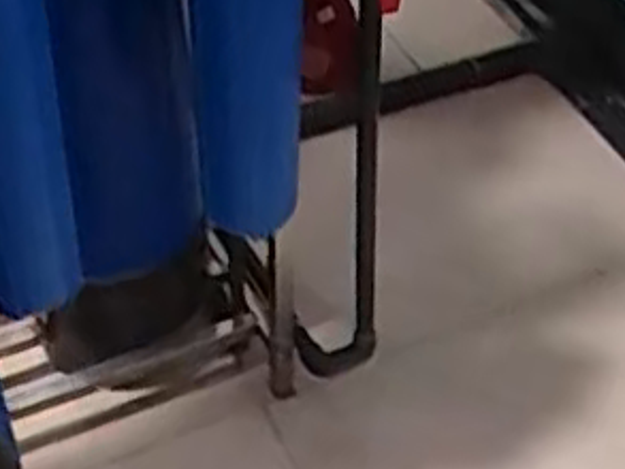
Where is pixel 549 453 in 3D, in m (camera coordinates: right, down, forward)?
(0.326, 0.302, 1.630)

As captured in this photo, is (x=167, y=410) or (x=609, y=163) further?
(x=609, y=163)

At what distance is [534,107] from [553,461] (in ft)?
2.247

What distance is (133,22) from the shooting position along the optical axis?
1.389m

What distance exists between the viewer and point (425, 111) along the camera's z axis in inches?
82.12

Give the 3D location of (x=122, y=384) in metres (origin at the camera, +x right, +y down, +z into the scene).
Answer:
(-0.276, 0.220, 1.797)

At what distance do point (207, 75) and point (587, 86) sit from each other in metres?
1.086

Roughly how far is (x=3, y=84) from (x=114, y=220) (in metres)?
0.732

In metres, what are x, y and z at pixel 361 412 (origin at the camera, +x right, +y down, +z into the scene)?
(0.071, 0.253, 1.706)

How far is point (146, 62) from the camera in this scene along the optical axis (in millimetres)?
1436

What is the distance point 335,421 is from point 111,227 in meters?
0.435

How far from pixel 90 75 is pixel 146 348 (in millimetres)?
457

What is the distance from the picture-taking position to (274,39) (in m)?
1.224

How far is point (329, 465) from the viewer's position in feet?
5.476

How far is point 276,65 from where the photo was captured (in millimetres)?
1225

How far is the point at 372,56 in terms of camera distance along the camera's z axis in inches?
50.29

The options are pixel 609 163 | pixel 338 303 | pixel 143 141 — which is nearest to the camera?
pixel 143 141

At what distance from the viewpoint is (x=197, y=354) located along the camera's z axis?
174.3 centimetres

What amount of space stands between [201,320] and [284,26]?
662 millimetres

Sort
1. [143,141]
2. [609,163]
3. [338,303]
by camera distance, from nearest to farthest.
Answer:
[143,141] → [338,303] → [609,163]

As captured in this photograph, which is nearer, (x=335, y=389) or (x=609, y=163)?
(x=335, y=389)

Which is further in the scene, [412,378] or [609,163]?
[609,163]

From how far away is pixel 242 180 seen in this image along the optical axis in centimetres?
133.6
